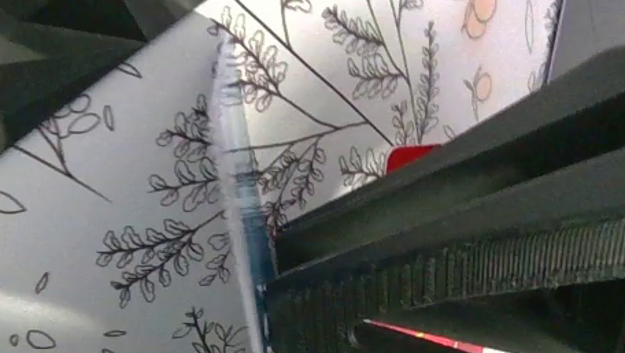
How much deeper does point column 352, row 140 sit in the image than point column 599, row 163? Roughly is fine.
4cm
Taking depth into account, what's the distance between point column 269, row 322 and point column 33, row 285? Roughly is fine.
4cm
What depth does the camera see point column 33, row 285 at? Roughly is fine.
9cm
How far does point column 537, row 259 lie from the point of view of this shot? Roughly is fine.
8cm
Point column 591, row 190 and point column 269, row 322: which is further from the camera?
point column 269, row 322
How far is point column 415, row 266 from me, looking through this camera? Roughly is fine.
9cm
